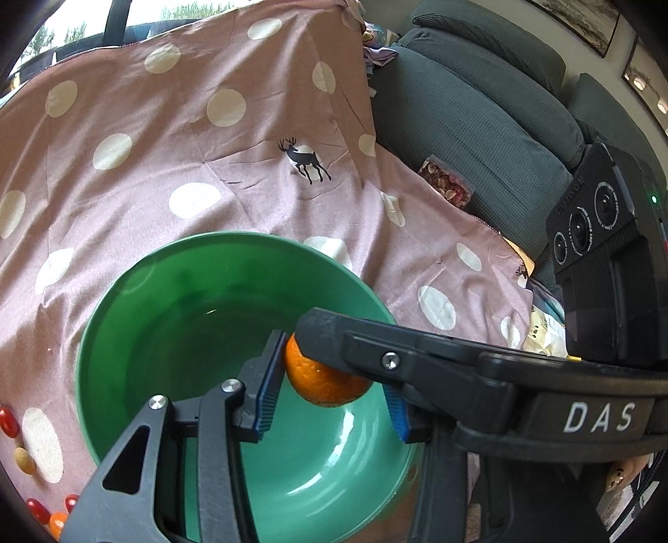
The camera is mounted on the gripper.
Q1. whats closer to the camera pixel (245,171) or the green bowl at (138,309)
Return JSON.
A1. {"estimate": "green bowl at (138,309)"}

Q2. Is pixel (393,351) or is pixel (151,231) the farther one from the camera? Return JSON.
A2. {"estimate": "pixel (151,231)"}

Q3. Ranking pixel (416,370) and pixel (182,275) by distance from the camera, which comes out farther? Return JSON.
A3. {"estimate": "pixel (182,275)"}

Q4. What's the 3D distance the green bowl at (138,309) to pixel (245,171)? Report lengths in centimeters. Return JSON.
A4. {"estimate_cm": 26.7}

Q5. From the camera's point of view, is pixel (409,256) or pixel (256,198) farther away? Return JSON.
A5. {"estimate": "pixel (409,256)"}

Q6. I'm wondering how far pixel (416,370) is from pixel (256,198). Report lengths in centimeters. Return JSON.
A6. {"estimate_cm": 31.0}

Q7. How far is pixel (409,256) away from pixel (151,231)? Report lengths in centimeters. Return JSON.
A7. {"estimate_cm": 34.0}

